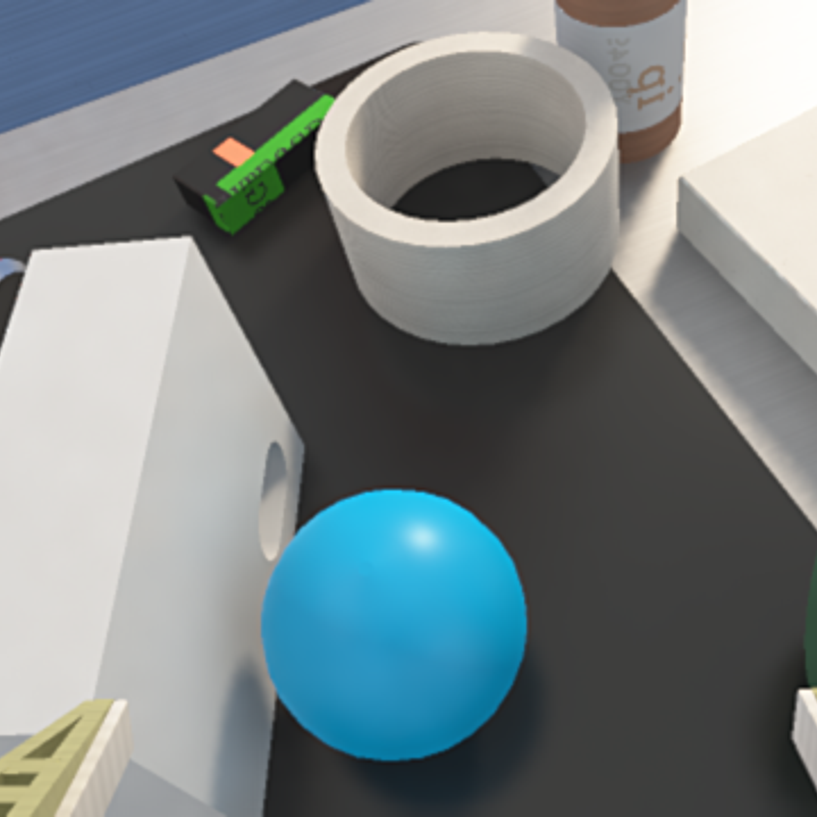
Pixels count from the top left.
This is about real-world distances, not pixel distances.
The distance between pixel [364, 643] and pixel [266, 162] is 21.2 centimetres.
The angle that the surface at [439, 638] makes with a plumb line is 51°.
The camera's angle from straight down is 34°.
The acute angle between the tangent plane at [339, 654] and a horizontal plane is 36°.
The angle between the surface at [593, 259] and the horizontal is 90°.
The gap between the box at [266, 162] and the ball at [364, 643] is 14.9 centimetres.
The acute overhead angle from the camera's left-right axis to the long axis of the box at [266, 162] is 47°.
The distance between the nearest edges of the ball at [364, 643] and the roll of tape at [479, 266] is 7.5 centimetres.
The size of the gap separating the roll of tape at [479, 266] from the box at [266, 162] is 3.0 centimetres.
